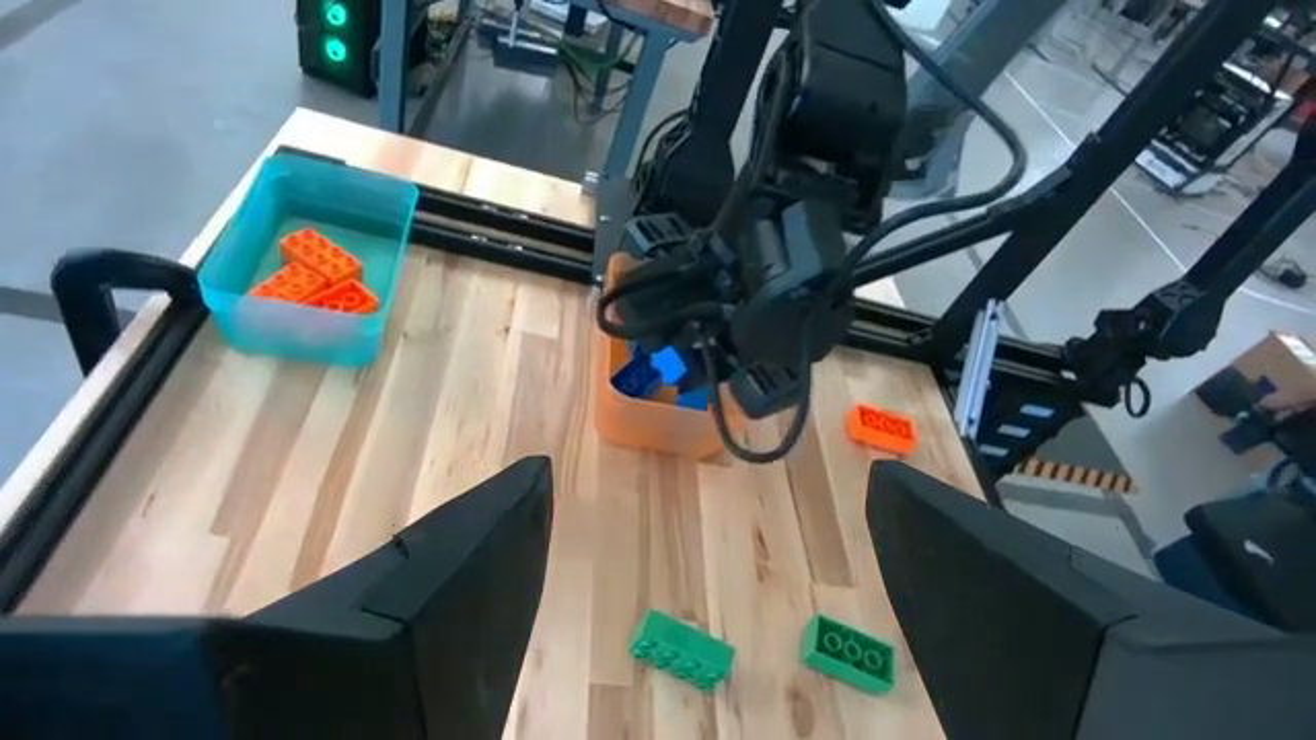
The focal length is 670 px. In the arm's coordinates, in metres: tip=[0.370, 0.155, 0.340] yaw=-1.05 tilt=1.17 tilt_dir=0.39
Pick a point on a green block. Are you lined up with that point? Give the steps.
Green block: pixel (844, 654)
Going straight down, the gripper lands: below the image
Gap right in the image ~ 0.227 m
Gap up in the image ~ 0.138 m
Image right, in the arm's axes = (cos(yaw), sin(yaw)) = (cos(-1.05), sin(-1.05)) = (0.498, -0.867)
Image up, in the arm's axes = (-sin(yaw), cos(yaw)) = (0.867, 0.498)
Move = gap right * image right + gap up * image up = 0.227 * (0.498, -0.867) + 0.138 * (0.867, 0.498) = (0.233, -0.128) m
New position = tip + move = (0.370, 0.155) + (0.233, -0.128) = (0.603, 0.027) m
Distance to move = sqrt(0.233**2 + (-0.128)**2) = 0.266 m
Lined up (within 0.02 m)? 0.266 >= 0.02, so no
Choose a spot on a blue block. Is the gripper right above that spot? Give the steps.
Blue block: pixel (665, 360)
Going straight down, the gripper lands: below the image
Gap right in the image ~ 0.053 m
Gap up in the image ~ 0.261 m
Image right, in the arm's axes = (cos(yaw), sin(yaw)) = (cos(-1.05), sin(-1.05)) = (0.498, -0.867)
Image up, in the arm's axes = (-sin(yaw), cos(yaw)) = (0.867, 0.498)
Move = gap right * image right + gap up * image up = 0.053 * (0.498, -0.867) + 0.261 * (0.867, 0.498) = (0.253, 0.084) m
New position = tip + move = (0.370, 0.155) + (0.253, 0.084) = (0.623, 0.239) m
Distance to move = sqrt(0.253**2 + 0.084**2) = 0.267 m
Lined up (within 0.02 m)? 0.267 >= 0.02, so no
